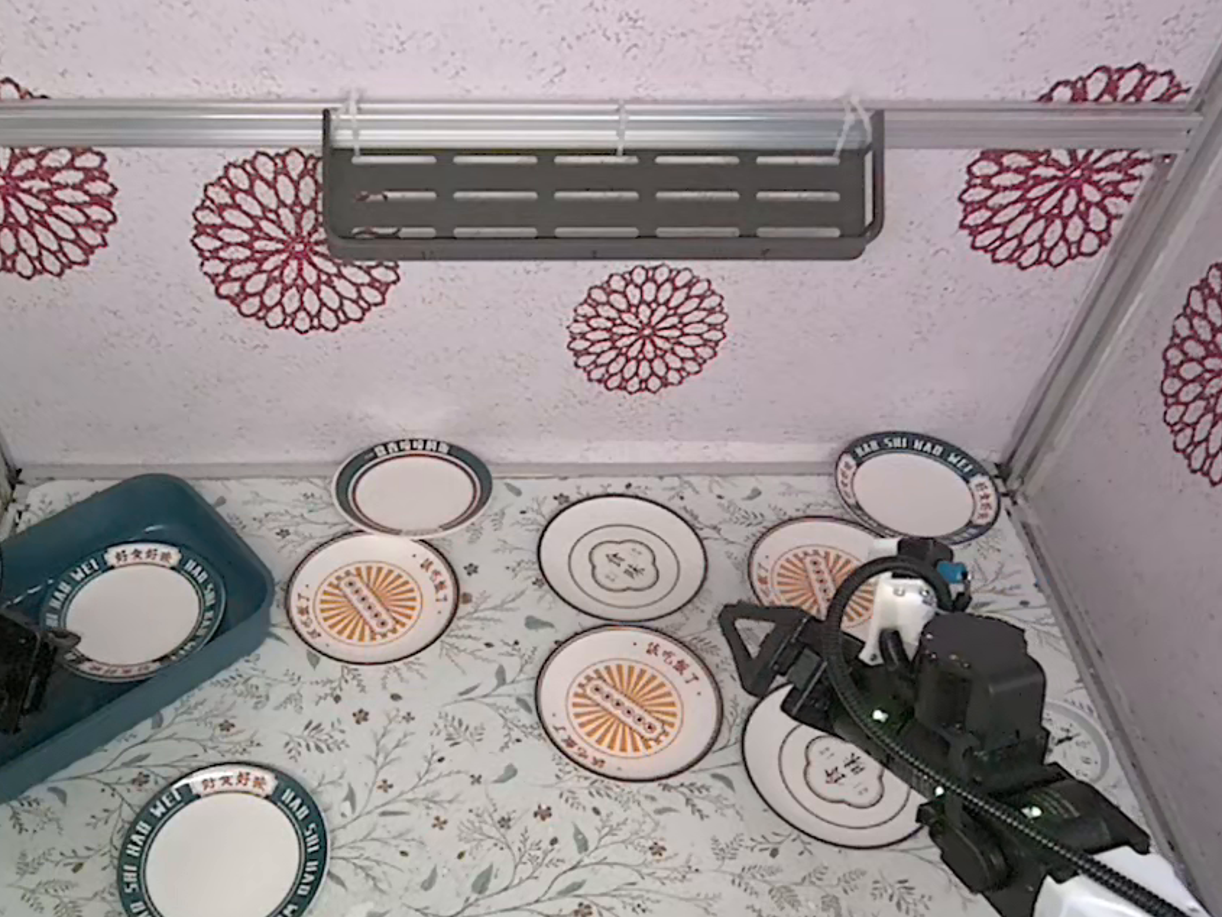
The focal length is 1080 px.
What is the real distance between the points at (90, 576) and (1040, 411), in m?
1.061
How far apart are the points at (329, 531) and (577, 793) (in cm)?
41.0
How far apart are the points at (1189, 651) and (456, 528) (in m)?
0.716
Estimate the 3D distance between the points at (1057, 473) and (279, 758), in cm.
93.2
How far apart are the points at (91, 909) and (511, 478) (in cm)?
63.4
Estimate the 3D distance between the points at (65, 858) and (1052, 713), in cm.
90.0
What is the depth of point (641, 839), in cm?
95.6
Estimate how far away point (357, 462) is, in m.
1.241
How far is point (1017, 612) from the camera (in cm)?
112.2
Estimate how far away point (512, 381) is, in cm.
120.6
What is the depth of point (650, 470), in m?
1.275
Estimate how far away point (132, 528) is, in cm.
116.9
